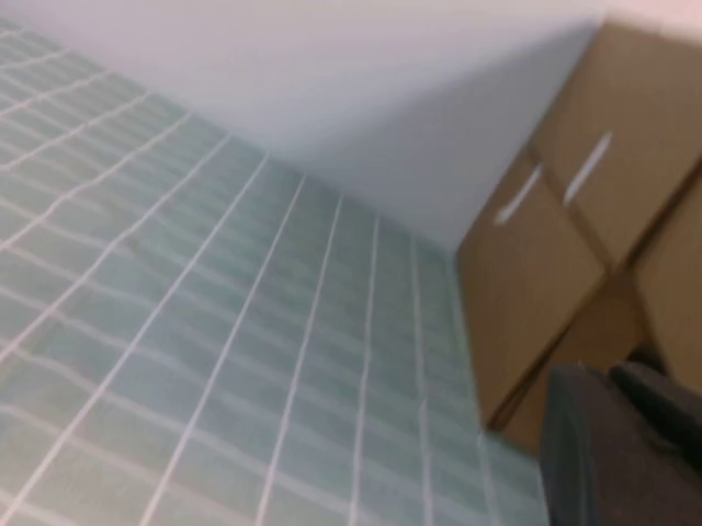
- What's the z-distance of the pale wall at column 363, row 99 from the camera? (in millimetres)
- 732 millimeters from the camera.
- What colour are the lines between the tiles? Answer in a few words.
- White or very pale
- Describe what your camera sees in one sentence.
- A blurry, tilted view shows a green tiled surface with pale grid lines, a pale wall above it, brown panels with white handles on the right, and something dark in the lower right corner.
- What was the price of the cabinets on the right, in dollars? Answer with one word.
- Unknown
